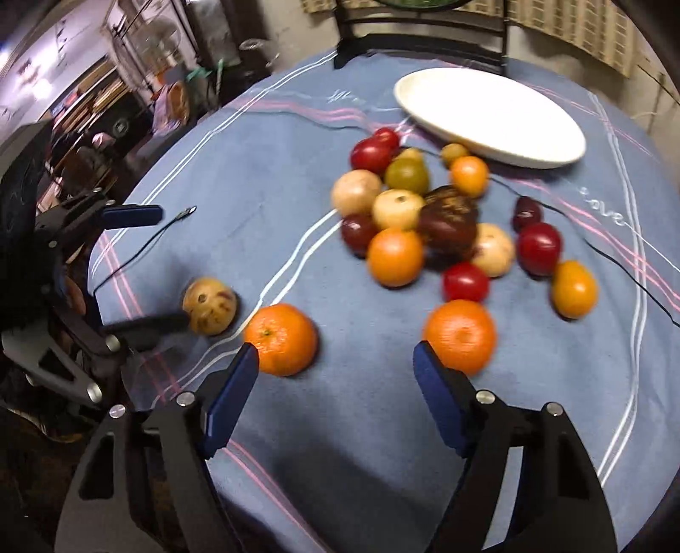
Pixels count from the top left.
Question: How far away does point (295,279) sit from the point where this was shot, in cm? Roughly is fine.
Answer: 20 centimeters

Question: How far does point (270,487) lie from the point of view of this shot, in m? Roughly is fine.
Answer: 0.12 meters

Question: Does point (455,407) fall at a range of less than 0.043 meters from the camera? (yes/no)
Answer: No

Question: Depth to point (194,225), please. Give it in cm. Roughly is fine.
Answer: 26 centimeters

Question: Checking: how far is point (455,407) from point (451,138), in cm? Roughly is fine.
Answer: 24 centimeters

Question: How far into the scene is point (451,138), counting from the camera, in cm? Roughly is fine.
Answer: 21 centimeters

